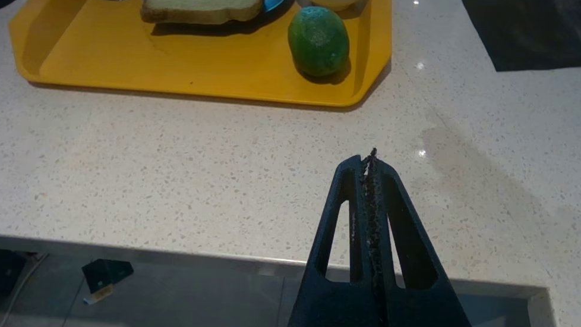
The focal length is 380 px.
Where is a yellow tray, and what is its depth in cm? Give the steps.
Location: (84, 41)
Edge pixels: (11, 40), (390, 40)
Apparent size = 390 − 11 = 379 px
True size ≈ 42.0 cm
Depth = focal length × true size / apparent size = 380 × 42.0 / 379 = 42.1 cm
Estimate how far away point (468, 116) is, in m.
0.417
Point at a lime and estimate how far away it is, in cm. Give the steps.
Location: (318, 38)
Edge pixels: (308, 7), (329, 74)
Apparent size = √((329 − 308)² + (74 − 7)²) = 70 px
True size ≈ 6.9 cm
Depth = focal length × true size / apparent size = 380 × 6.9 / 70 = 37.5 cm
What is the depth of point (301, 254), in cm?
33.0
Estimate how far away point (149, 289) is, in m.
1.193
